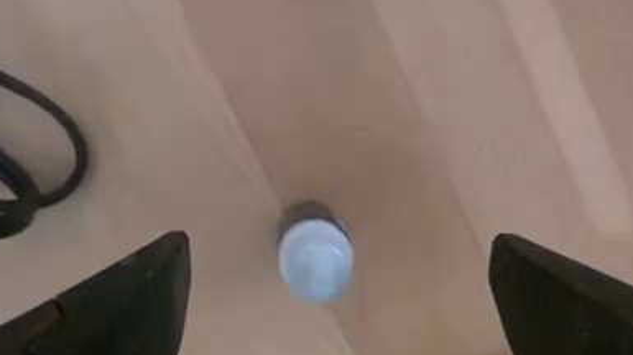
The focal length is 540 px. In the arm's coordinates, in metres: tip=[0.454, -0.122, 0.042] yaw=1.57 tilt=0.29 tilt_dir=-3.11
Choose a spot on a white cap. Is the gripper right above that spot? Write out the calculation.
White cap: at (314, 253)
Going straight down, the gripper lands at: (334, 260)
Offset right in the image ~ -0.004 m
Offset up in the image ~ 0.001 m
Image right, in the arm's axes = (cos(yaw), sin(yaw)) = (cos(1.57), sin(1.57)) = (0.001, 1.000)
Image up, in the arm's axes = (-sin(yaw), cos(yaw)) = (-1.000, 0.001)
Move = offset right * image right + offset up * image up = -0.004 * (0.001, 1.000) + 0.001 * (-1.000, 0.001) = (-0.001, -0.004) m
Target = tip + move = (0.454, -0.122) + (-0.001, -0.004) = (0.453, -0.126) m
Length of the move = sqrt((-0.001)**2 + (-0.004)**2) = 0.004 m
Lined up (within 0.02 m)? 0.004 < 0.02, so yes
